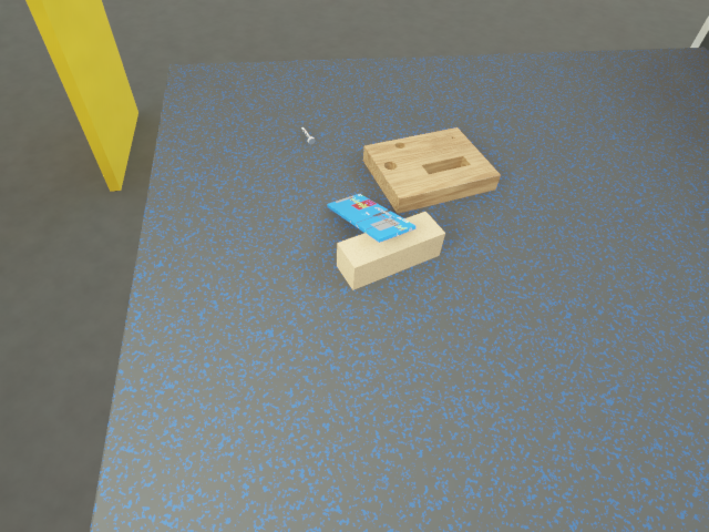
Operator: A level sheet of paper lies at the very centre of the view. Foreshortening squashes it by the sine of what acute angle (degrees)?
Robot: about 49 deg
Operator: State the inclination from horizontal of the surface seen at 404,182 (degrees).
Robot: about 0 deg
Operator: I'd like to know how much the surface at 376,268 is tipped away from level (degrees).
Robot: about 90 deg
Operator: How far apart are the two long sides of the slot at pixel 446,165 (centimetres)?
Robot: about 2 centimetres
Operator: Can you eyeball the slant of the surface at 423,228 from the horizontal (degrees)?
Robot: about 0 deg
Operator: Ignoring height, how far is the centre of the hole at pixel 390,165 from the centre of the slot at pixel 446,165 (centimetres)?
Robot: about 7 centimetres
